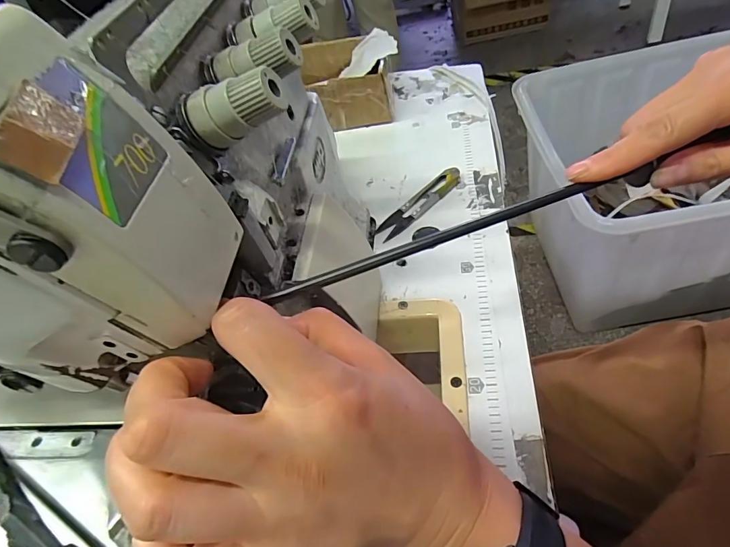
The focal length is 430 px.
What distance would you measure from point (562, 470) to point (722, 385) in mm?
160

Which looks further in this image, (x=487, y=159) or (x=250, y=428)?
(x=487, y=159)

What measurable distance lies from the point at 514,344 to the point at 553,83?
931 mm

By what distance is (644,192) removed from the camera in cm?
98.1

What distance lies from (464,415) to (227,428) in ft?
0.571

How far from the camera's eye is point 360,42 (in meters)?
0.497

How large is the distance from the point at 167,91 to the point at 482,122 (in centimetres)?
35.4

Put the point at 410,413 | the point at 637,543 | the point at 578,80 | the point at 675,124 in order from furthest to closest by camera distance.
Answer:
the point at 578,80 > the point at 637,543 > the point at 675,124 > the point at 410,413

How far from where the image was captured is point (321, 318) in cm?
19.1

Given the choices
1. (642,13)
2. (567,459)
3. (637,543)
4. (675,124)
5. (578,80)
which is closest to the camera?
(675,124)

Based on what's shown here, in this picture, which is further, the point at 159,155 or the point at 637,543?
the point at 637,543

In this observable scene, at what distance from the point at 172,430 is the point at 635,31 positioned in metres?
2.300

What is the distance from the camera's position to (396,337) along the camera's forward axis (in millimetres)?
330

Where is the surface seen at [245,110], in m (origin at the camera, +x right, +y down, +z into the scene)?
(-0.044, -0.061, 0.167)

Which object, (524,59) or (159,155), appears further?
(524,59)

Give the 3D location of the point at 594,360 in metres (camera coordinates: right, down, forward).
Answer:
(0.234, 0.088, 0.409)

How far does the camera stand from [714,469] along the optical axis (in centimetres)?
30.8

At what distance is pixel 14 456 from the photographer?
20.2 centimetres

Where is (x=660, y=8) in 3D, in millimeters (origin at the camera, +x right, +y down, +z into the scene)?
(1221, -1094, 1630)

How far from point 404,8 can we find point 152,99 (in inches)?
107.09

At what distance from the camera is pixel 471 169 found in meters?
0.404

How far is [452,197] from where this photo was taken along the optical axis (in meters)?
0.387

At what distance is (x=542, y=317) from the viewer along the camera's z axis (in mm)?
1095
